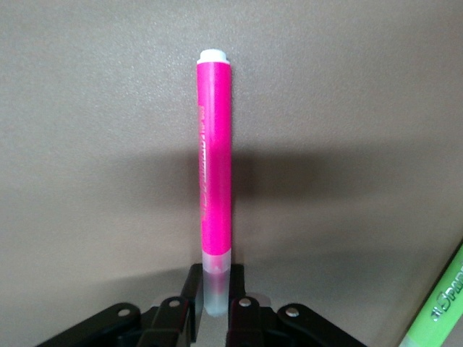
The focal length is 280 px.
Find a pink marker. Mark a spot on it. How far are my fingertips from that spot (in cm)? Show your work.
Where the fingertips would meet: pixel (216, 282), depth: about 16.4 cm
Pink marker: pixel (214, 71), depth: about 11.5 cm
Ahead = object depth - fingertip depth = 11.5 - 16.4 = -4.9 cm
Right of the fingertips: about 0.2 cm
Down from the fingertips: about -10.5 cm
Distance = sqrt(ahead^2 + right^2 + down^2) = sqrt((-4.9)^2 + 0.2^2 + (-10.5)^2) = 11.6 cm
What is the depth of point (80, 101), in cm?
13.5
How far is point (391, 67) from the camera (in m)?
0.134
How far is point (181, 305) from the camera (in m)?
0.116
